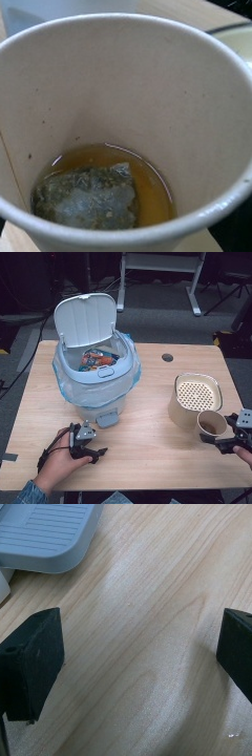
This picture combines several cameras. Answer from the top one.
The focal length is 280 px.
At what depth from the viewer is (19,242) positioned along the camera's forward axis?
8.19 inches

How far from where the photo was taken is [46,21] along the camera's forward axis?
31.4 centimetres

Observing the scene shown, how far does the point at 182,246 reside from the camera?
0.207 meters

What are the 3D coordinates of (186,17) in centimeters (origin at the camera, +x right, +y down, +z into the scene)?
(10.6, -19.6, 52.1)

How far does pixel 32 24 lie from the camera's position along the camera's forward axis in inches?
12.92

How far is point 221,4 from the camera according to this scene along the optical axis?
5.677 feet

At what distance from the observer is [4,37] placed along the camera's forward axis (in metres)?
0.414

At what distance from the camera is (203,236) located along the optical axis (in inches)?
7.35

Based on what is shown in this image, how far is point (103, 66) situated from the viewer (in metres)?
0.108

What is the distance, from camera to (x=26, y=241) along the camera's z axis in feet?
0.686
